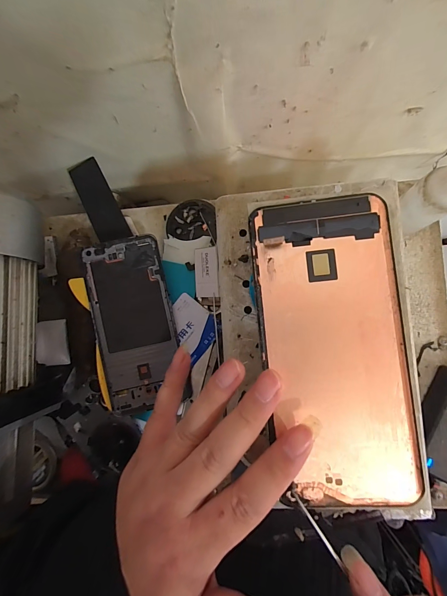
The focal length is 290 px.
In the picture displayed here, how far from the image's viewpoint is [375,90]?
0.248 metres

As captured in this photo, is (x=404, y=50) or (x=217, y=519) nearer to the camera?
(x=217, y=519)

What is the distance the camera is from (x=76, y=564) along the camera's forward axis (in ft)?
0.617

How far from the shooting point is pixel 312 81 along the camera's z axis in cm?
23.9

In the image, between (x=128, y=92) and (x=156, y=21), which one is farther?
(x=128, y=92)

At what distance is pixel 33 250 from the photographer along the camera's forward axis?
0.253 meters

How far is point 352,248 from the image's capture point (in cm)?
15.7

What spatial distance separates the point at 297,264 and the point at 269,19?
0.166 metres

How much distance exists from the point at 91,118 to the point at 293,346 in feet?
0.909

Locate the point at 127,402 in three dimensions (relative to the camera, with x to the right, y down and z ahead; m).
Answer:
(-0.090, 0.098, 0.272)

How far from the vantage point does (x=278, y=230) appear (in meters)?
0.163

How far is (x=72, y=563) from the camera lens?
18.6cm

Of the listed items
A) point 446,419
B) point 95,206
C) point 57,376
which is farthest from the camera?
point 95,206

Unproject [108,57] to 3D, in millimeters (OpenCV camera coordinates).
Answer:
(-85, -177, 213)

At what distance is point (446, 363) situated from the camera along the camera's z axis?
0.266 meters

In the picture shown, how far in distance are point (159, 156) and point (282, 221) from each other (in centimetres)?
23.1

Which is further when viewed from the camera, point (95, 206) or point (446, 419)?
point (95, 206)

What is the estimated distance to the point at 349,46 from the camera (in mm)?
211

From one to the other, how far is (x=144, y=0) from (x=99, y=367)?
0.275 meters

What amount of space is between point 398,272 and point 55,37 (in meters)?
0.268

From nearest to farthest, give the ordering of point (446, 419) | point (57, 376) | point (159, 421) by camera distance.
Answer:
point (159, 421) → point (446, 419) → point (57, 376)

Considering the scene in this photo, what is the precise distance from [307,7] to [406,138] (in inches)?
7.47

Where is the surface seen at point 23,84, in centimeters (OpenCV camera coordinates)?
(-16.0, -17.1, 23.2)
